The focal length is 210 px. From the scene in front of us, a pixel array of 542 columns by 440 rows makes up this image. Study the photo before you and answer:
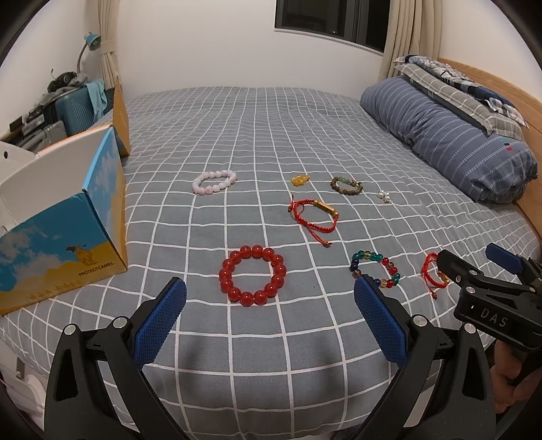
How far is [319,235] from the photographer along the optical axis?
0.868 feet

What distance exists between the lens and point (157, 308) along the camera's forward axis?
0.077 meters

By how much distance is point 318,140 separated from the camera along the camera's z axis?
0.581 metres

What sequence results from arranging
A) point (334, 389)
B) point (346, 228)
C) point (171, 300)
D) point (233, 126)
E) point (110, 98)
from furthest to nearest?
point (110, 98), point (233, 126), point (346, 228), point (334, 389), point (171, 300)

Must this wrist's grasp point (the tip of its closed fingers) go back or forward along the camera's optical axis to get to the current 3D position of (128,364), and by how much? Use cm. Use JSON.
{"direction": "back", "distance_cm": 8.8}

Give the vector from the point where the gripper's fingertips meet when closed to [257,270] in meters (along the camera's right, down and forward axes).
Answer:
(-0.013, 0.018, 0.094)

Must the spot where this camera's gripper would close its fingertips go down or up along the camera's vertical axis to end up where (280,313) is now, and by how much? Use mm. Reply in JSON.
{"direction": "down", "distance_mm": 52}

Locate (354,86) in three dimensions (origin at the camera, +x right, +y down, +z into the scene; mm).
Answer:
(535, -853, 1023)

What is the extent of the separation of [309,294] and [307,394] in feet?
0.334

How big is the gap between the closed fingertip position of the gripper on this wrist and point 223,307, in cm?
8.6

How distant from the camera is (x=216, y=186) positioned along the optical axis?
1.046ft

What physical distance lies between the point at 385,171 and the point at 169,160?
1.650 feet

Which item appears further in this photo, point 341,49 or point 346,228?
point 341,49

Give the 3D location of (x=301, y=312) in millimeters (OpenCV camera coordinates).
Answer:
(31, 86, 185)

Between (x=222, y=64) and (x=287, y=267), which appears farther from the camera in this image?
(x=222, y=64)

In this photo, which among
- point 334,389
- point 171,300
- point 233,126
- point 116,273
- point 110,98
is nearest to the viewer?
point 171,300

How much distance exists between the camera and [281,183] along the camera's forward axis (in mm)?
348

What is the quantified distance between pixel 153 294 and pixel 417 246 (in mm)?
362

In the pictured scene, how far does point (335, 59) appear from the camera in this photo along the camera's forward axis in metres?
0.914

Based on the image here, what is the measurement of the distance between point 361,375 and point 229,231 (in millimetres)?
221

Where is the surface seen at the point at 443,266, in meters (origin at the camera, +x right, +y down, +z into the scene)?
(0.146, 0.037, 0.126)

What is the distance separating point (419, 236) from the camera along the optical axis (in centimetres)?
27.8

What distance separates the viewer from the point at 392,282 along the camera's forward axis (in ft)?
0.674

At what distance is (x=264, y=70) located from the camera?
0.963 meters

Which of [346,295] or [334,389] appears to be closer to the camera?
[334,389]

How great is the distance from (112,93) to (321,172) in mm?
1377

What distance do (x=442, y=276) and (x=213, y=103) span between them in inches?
39.78
